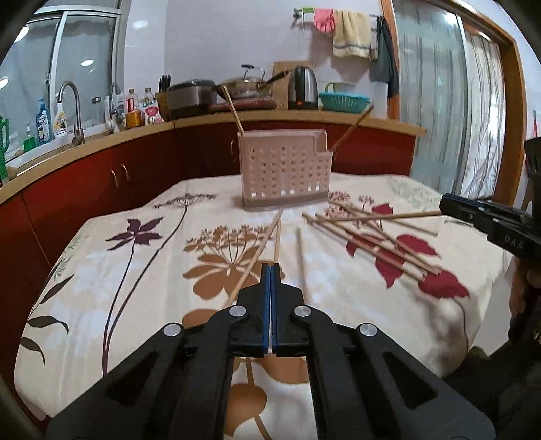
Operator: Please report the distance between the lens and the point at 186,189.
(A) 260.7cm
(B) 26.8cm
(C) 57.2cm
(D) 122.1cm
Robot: C
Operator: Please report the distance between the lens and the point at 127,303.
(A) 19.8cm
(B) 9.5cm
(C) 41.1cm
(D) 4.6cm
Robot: A
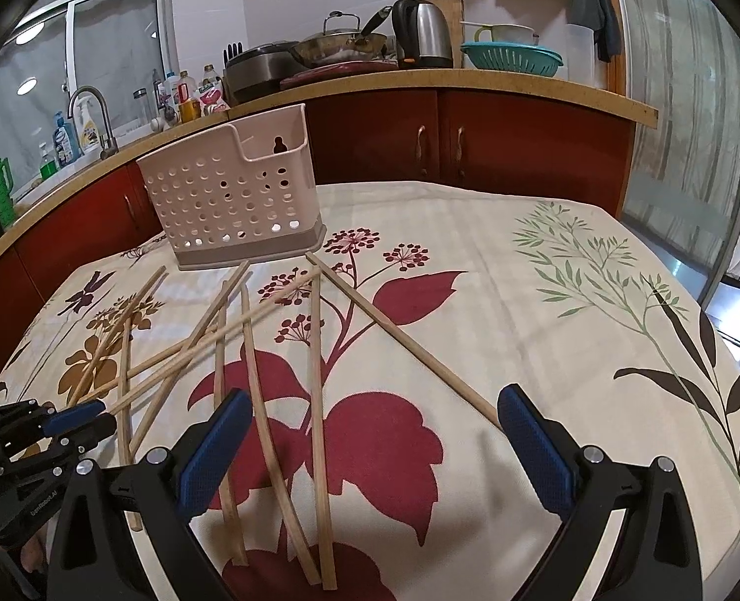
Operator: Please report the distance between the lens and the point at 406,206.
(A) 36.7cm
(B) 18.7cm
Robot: A
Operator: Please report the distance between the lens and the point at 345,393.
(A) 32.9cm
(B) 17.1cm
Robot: B
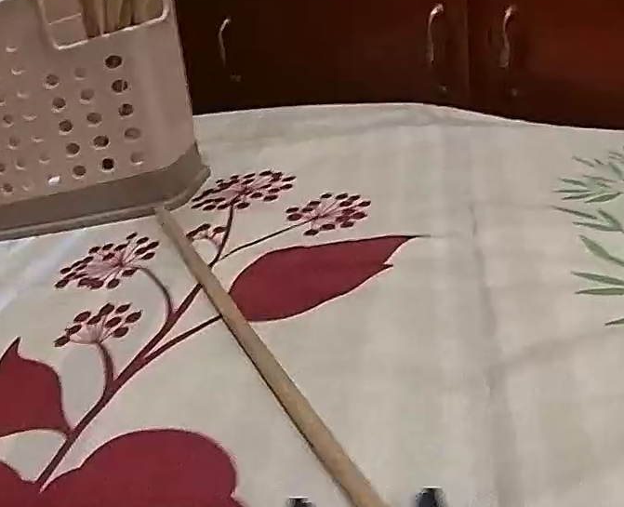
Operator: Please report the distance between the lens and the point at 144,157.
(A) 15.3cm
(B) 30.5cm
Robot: B
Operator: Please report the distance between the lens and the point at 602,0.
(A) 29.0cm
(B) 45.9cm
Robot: B
